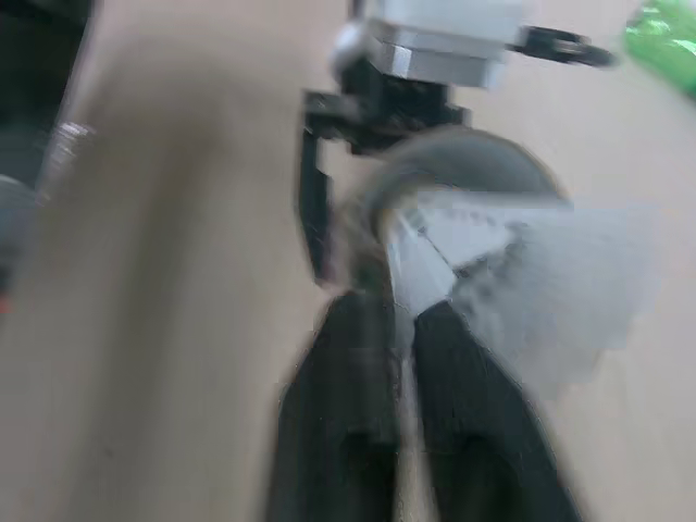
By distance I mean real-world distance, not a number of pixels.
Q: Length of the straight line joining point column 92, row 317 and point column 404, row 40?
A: 18.3 cm or so.
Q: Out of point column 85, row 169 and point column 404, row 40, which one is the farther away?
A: Point column 85, row 169 is further away.
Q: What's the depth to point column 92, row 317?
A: Looks like 20.1 cm.
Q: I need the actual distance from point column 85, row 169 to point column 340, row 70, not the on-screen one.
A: The distance is about 15.8 cm.
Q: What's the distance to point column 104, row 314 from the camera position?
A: I'd say 20.3 cm.
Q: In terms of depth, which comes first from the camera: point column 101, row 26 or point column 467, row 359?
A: Closer: point column 467, row 359
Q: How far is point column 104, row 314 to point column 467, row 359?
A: Roughly 19.3 cm in a straight line.
